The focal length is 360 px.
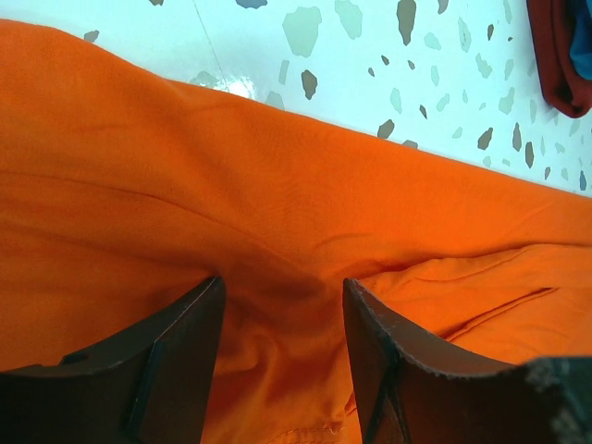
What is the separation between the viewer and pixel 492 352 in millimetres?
274

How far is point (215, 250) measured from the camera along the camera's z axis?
0.475 feet

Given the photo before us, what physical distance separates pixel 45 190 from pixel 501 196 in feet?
0.846

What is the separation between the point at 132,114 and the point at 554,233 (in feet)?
1.064

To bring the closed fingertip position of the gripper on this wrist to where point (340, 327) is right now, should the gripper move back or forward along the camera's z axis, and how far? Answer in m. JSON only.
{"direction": "forward", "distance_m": 0.034}

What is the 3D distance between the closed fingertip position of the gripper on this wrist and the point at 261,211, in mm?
32

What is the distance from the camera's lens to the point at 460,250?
23.5 centimetres

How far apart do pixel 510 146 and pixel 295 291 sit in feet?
0.651

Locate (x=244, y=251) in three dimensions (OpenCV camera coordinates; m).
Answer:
(-0.024, 0.011, 0.151)

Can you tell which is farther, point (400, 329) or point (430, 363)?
point (400, 329)

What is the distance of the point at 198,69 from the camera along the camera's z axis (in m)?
0.138

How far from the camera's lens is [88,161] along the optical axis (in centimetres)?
11.5

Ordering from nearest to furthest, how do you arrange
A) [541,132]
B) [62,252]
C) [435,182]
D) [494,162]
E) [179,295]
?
[62,252] < [179,295] < [435,182] < [494,162] < [541,132]

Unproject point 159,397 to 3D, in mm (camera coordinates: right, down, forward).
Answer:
(-31, 38, 79)

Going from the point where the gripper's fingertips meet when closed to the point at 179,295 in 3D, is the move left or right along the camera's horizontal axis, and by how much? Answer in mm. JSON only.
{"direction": "left", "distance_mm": 40}

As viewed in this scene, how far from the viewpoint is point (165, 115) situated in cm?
12.5

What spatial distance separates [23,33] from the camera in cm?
10.2

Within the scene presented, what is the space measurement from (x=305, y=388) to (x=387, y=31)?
183 millimetres

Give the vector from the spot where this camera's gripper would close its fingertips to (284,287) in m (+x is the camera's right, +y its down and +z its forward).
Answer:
(0.000, 0.004, 0.017)

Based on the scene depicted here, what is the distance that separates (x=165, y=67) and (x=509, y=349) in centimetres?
31.0

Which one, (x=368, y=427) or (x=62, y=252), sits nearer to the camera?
(x=368, y=427)

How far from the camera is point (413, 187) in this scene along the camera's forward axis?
20.1 cm

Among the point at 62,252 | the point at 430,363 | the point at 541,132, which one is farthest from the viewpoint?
the point at 541,132

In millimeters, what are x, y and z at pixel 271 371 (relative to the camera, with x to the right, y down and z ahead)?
(-14, 67, 164)

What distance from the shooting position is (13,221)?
0.110 metres

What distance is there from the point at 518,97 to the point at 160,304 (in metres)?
0.270

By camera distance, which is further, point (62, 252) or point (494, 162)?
point (494, 162)
